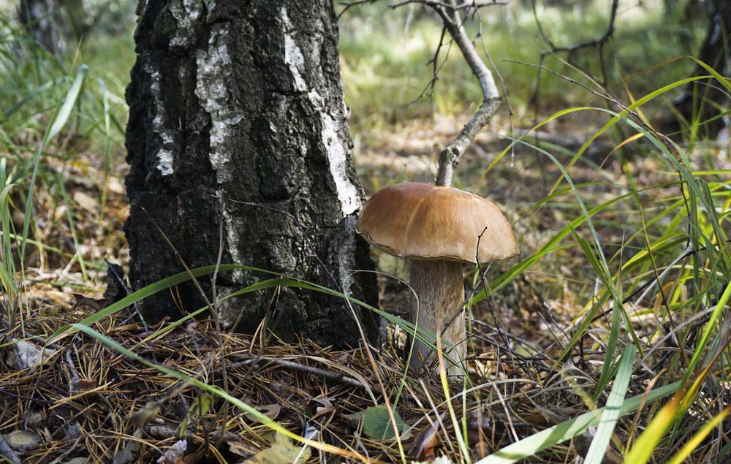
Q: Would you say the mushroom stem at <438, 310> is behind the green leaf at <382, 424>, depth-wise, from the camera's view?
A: yes
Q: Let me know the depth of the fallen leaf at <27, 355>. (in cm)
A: 53.4
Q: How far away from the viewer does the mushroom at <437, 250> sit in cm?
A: 51.6
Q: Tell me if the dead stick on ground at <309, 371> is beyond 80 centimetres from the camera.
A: no
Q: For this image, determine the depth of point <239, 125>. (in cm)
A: 57.8
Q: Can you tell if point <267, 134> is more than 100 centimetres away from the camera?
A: no
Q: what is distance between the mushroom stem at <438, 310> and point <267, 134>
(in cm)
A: 20.8
